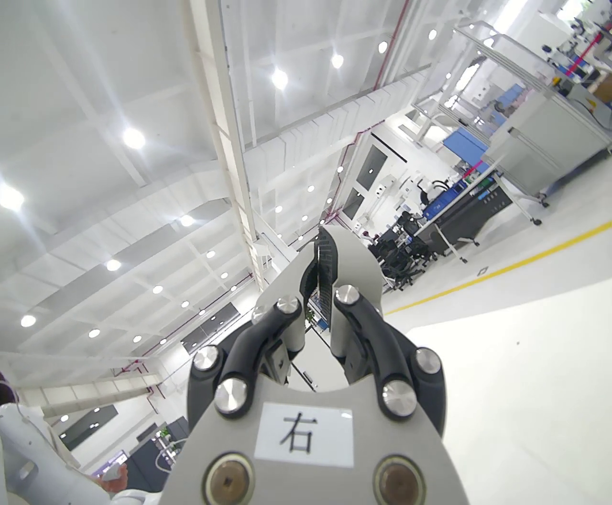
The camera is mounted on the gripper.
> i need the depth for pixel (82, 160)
2.49 meters
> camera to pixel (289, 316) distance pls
0.09 meters
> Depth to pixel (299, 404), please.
0.06 meters
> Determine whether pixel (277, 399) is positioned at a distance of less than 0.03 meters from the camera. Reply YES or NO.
NO
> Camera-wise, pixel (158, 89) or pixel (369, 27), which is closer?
Pixel (158, 89)
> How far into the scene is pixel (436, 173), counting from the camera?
5.80 meters
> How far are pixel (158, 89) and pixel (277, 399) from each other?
3.58 meters
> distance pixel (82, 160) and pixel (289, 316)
3.78 meters
